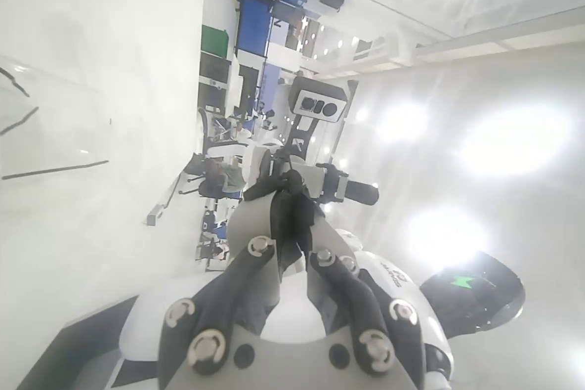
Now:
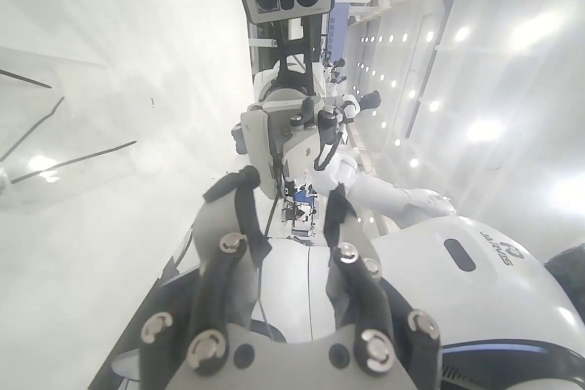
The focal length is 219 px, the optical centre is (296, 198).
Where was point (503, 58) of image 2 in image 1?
[387, 137]
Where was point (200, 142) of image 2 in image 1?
[144, 166]
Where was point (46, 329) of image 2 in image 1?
out of view
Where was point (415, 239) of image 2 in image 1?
hidden
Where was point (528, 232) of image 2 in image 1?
[407, 269]
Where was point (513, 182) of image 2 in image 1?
[396, 229]
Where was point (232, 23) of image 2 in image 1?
[190, 65]
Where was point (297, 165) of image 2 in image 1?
moved
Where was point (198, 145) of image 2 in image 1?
[142, 169]
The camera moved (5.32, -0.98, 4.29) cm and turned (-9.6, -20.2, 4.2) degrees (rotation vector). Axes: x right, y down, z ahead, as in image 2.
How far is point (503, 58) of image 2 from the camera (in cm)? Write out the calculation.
In image 1: (387, 137)
Lens distortion: small
Without the rotation = (387, 137) rotated by (9.6, 20.2, -4.2) degrees = (503, 59)
Parallax in y = 59 - 58 = 1 px, too small to triangulate
Depth ≈ 390.8 cm
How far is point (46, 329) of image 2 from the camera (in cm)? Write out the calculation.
In image 1: out of view, so can't triangulate
Depth ≈ 18.7 cm
